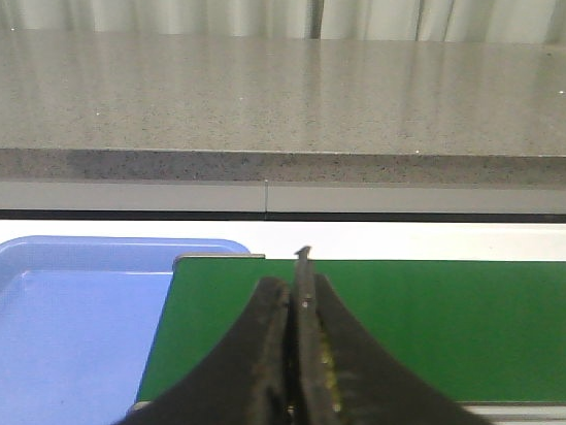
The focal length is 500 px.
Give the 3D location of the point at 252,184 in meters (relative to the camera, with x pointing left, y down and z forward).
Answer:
(0.037, -0.034, 0.603)

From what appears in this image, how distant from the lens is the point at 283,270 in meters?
0.43

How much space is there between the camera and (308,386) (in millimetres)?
80

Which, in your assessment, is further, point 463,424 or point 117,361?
point 117,361

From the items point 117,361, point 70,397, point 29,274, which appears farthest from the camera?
point 29,274

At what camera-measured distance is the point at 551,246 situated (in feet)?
1.91

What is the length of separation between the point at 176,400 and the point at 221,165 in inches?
20.68

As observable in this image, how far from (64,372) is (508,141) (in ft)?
1.73

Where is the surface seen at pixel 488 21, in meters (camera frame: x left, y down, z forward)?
(-0.457, -0.426, 1.110)

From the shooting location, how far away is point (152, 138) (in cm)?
60.3

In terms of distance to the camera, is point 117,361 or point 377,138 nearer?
point 117,361

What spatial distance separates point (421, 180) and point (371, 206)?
6.8cm

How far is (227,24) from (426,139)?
2.084 ft

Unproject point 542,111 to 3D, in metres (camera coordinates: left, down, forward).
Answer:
(-0.362, -0.140, 0.699)

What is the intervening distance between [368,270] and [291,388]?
343mm

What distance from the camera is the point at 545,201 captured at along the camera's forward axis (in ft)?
2.03

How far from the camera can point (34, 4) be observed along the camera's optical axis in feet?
3.48

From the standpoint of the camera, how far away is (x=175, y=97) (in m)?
0.74

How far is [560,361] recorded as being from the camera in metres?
0.35

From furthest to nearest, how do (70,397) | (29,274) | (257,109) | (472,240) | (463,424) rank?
(257,109)
(472,240)
(29,274)
(70,397)
(463,424)

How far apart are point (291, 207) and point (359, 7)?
0.65 m

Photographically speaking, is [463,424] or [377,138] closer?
[463,424]

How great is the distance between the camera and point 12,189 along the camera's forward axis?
60.2cm
